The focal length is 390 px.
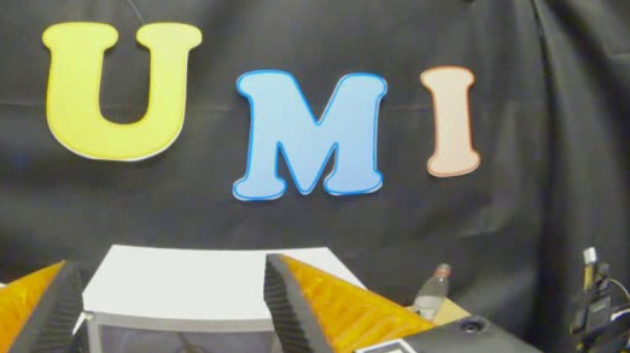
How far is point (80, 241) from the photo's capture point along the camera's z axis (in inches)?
26.98

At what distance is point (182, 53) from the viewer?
72.8 cm

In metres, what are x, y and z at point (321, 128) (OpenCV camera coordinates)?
(0.015, -0.120, 0.863)

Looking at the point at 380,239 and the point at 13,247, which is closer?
the point at 13,247

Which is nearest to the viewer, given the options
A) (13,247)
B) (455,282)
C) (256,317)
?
(256,317)

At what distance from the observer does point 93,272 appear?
2.307ft

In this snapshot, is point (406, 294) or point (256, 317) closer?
point (256, 317)

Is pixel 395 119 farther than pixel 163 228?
Yes

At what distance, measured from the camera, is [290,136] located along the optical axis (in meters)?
0.842

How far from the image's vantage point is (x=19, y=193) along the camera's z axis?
621 mm

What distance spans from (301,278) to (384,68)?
0.833 meters

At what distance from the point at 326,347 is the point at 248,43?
2.588 feet

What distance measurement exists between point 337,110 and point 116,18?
0.546 metres

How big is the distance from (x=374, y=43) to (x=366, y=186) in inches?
14.84

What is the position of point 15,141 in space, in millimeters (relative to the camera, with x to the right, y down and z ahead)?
(-593, -54, 603)

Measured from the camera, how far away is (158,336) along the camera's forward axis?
652 millimetres

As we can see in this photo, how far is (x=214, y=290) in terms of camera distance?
1.801 ft

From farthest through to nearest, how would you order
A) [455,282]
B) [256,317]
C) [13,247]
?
[455,282], [13,247], [256,317]

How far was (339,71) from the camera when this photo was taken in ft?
2.805

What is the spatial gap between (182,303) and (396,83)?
713 mm

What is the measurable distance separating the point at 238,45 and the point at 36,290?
764mm

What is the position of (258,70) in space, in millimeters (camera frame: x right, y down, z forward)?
(-116, -257, 793)

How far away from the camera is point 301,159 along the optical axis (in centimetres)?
85.8
